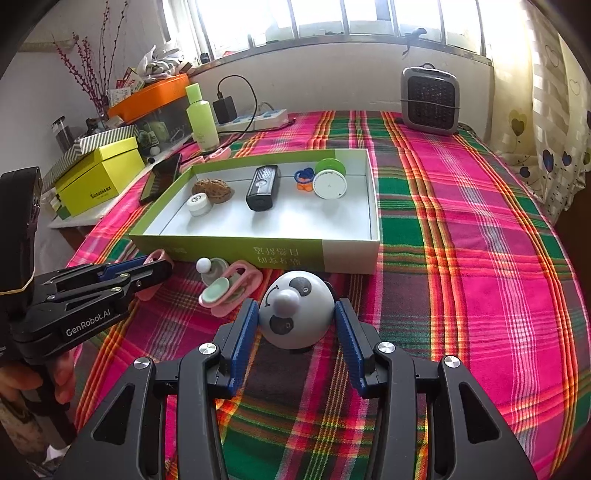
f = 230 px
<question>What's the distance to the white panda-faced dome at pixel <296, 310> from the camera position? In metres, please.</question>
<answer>Approximately 0.111 m.</answer>
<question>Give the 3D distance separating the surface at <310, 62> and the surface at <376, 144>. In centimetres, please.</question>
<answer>About 39.4 cm.</answer>
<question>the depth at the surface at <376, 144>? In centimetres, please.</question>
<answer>I'd say 30.9 cm.</answer>
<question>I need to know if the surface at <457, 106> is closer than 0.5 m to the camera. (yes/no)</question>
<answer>Yes.</answer>
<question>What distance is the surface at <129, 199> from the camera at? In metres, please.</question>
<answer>Roughly 0.363 m from the viewpoint.</answer>
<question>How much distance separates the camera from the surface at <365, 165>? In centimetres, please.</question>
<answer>Somewhere near 23.3 cm.</answer>
